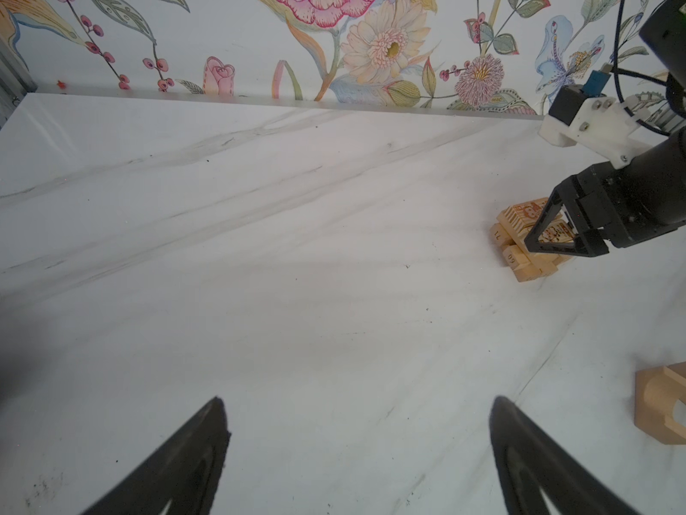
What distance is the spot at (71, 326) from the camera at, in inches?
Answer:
About 11.0 inches
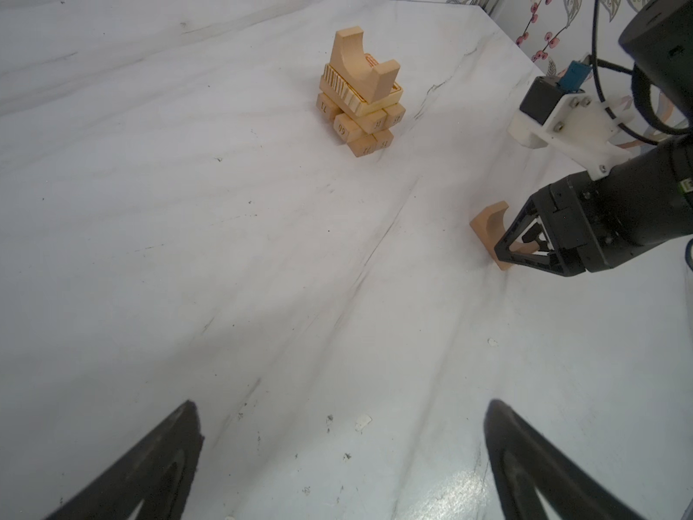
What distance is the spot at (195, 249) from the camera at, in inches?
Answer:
About 9.1 inches
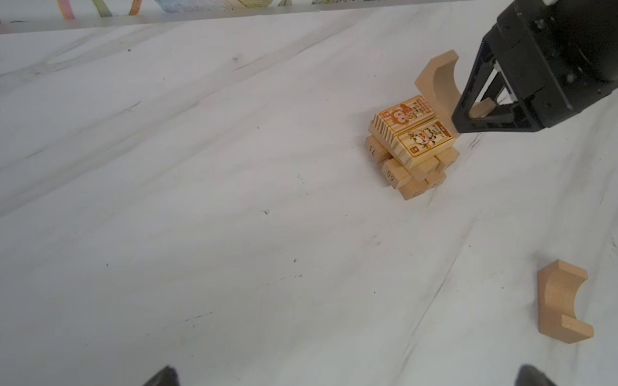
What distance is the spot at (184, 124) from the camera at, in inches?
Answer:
About 14.7 inches
